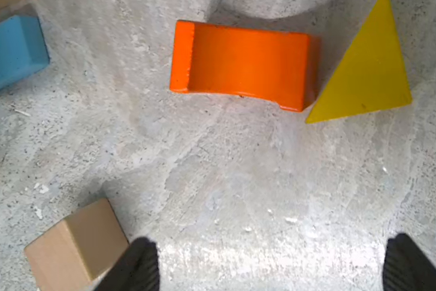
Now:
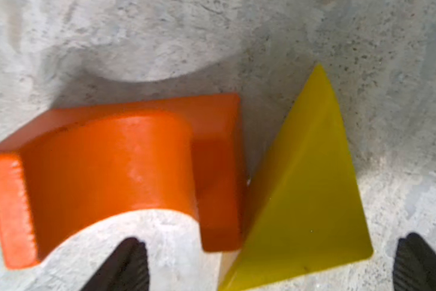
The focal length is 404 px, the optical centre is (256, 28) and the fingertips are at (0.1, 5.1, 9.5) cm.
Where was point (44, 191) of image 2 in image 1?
[201, 52]
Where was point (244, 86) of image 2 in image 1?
[331, 16]
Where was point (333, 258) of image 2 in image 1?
[384, 102]
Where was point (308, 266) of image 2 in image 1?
[365, 105]
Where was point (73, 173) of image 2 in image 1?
[223, 48]
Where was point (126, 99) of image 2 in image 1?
[256, 26]
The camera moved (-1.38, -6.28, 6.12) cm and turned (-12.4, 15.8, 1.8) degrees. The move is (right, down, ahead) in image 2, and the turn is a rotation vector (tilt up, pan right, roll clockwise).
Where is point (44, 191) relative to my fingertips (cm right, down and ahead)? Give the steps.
In image 1: (201, 52)
Lens distortion: small
Without the rotation = (201, 52) rotated by (12.4, -15.8, -1.8) degrees = (78, -34)
Shift in y = -34 − 191 = -225 px
Pixels from centre = -34 − 28 = -62 px
Depth = (focal length × move down − pixels from centre × move ahead) / shift = (404 × (-6.28) − (-62) × 6.12) / (-225) = (-2537.12 − (-379.44)) / (-225) = -2157.68 / (-225) = 9.6 cm
Right of the camera ≈ -5.1 cm
Down from the camera ≈ 3.6 cm
From the fingertips = (right, down, depth) − fingertips = (-5.1, 3.6, 9.6) − (0.1, 5.1, 9.5) = (-5.2, -1.5, 0.1) cm
Between the fingers? no
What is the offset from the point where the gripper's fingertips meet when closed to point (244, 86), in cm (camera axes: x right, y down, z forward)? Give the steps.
In image 1: (331, 16)
Lens distortion: small
Without the rotation = (331, 16) rotated by (12.4, -15.8, -1.8) degrees = (217, -74)
Shift in y = -74 − 86 = -160 px
Pixels from centre = -74 − 28 = -102 px
Depth = (focal length × move down − pixels from centre × move ahead) / shift = (404 × (-6.28) − (-102) × 6.12) / (-160) = (-2537.12 − (-624.24)) / (-160) = -1912.88 / (-160) = 12.0 cm
Right of the camera = (x − centre x) × depth / focal length = (244 − 256) × 12.0 / 404 = -0.4 cm
Down from the camera = (y − centre y) × depth / focal length = (86 − 28) × 12.0 / 404 = 1.7 cm
From the fingertips = (right, down, depth) − fingertips = (-0.4, 1.7, 12.0) − (0.1, 5.1, 9.5) = (-0.5, -3.4, 2.5) cm
Between the fingers? no
